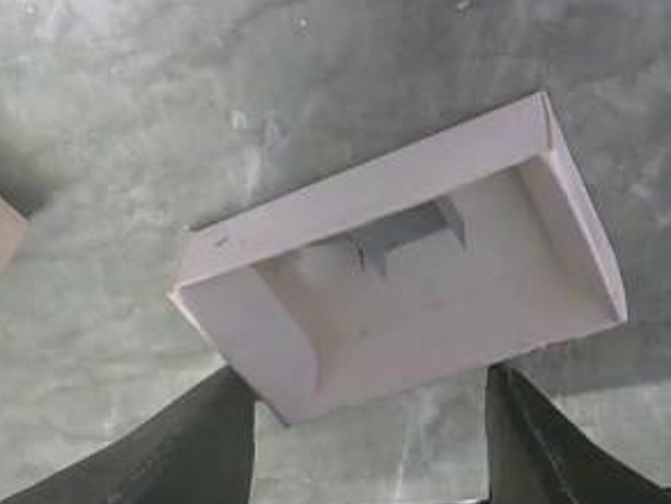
Of point x=587, y=5 and point x=479, y=477, which is a longer way from the camera?
Answer:
point x=479, y=477
Please report the distance between the lens and point x=476, y=344.
Answer:
about 12.6 centimetres
Please determine how far apart point x=400, y=385 and point x=198, y=420 are.
Answer:
about 3.1 centimetres
How far away from the viewer does point x=421, y=245 sit?
Answer:
about 12.5 centimetres
